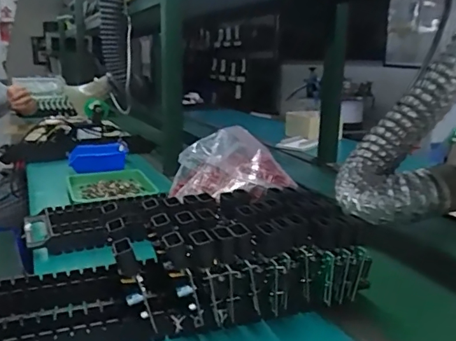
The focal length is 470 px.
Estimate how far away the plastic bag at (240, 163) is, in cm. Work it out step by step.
Edge pixels: (168, 196), (297, 185)
True span ≈ 23.2 cm
Span in pixels = √((297 - 168)² + (196 - 185)²) = 129 px
Depth = focal length · true span / span in pixels = 470 · 23.2 / 129 = 84.5 cm
